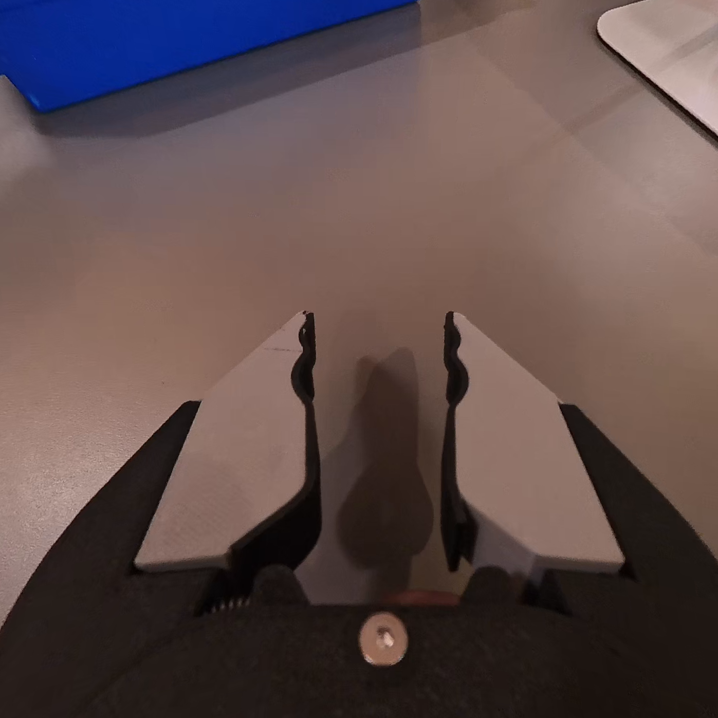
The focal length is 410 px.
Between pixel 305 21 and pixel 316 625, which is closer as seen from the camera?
pixel 316 625

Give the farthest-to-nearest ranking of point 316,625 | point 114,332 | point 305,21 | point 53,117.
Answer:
point 305,21, point 53,117, point 114,332, point 316,625

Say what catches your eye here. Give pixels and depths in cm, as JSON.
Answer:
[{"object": "desk", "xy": [368, 181], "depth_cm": 22.5}]

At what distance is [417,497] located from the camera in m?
0.16

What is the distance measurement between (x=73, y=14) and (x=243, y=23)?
90 mm

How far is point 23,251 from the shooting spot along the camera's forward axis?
0.685 feet

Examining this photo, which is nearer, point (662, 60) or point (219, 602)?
point (219, 602)

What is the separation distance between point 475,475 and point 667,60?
339mm

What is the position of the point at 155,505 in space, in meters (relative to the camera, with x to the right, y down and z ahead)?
(-0.034, 0.025, 0.072)

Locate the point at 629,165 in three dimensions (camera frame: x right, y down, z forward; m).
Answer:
(0.155, -0.110, 0.226)

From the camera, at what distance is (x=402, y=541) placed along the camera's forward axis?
0.491 feet

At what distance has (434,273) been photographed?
0.20 meters

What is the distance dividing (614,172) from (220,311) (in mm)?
226

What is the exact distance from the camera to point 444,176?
226 millimetres

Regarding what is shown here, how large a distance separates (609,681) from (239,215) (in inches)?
8.72

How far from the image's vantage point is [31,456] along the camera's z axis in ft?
0.55

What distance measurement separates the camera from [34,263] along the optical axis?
0.674ft

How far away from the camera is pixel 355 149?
235 mm
